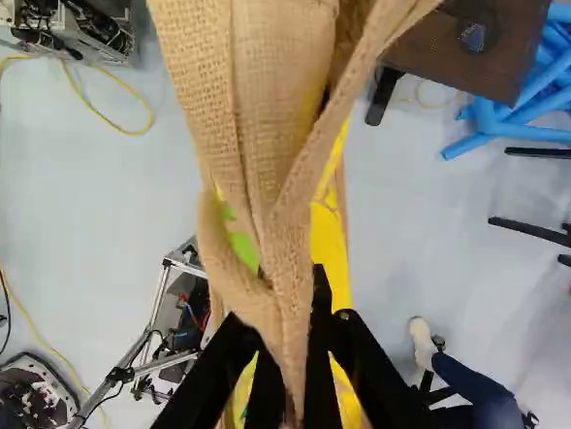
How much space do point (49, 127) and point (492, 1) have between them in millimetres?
1689

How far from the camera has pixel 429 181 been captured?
1.135m

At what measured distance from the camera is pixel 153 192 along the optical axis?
1.185 meters

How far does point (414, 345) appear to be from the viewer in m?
1.319

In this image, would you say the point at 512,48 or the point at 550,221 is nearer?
the point at 512,48

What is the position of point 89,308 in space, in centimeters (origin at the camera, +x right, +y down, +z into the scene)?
(-114.1, 54.6, 135.5)

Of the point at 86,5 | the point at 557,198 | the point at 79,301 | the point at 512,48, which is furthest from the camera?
the point at 79,301

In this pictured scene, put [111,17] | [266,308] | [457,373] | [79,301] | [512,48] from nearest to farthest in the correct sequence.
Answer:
[266,308], [512,48], [111,17], [457,373], [79,301]

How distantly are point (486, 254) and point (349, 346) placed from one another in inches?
61.04

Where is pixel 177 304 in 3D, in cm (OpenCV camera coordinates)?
(-35.1, 29.3, 76.2)

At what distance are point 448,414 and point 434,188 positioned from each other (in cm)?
99.6

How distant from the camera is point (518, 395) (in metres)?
1.457

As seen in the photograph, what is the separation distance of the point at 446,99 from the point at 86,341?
238.3cm

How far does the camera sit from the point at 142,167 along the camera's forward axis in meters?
1.156

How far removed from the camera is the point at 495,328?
4.377 feet

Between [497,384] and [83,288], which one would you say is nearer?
[497,384]

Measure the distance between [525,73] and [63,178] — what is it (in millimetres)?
1776

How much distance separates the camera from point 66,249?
1268mm

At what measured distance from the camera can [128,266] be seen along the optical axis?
4.224 feet

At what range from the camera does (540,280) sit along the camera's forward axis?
1258mm

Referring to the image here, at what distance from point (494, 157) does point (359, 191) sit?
2.246 ft

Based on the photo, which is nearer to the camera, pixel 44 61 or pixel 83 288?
pixel 44 61

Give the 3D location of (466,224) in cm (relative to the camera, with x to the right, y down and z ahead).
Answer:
(95.8, 5.3, 118.3)
